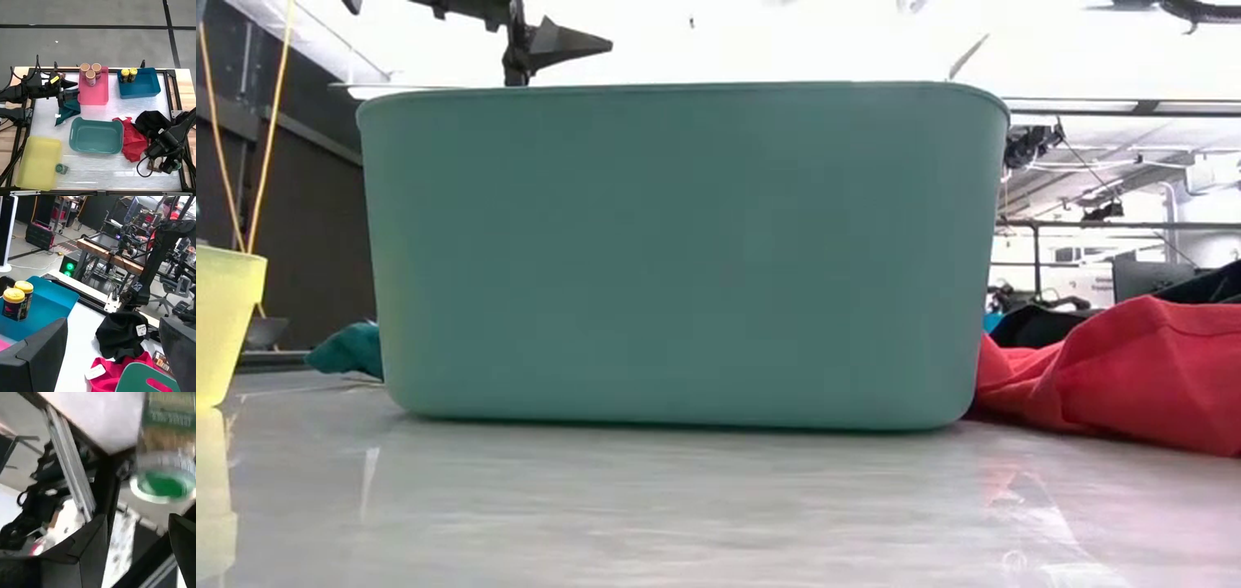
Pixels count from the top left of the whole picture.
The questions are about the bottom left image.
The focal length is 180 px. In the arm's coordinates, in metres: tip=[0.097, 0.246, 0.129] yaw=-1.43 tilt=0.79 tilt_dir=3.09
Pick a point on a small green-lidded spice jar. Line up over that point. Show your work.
Small green-lidded spice jar: pixel (166, 444)
Spot straight below the gripper: (146, 485)
Offset right in the picture ~ 0.008 m
Offset up in the picture ~ 0.013 m
Picture right, in the arm's axes = (cos(yaw), sin(yaw)) = (cos(-1.43), sin(-1.43)) = (0.140, -0.990)
Picture up, in the arm's axes = (-sin(yaw), cos(yaw)) = (0.990, 0.140)
Move = offset right * picture right + offset up * picture up = 0.008 * (0.140, -0.990) + 0.013 * (0.990, 0.140) = (0.014, -0.006) m
New position = tip + move = (0.097, 0.246) + (0.014, -0.006) = (0.111, 0.240) m
Length of the move = sqrt(0.014**2 + (-0.006)**2) = 0.015 m
Lined up already (within 0.02 m)? 0.015 < 0.02, so yes
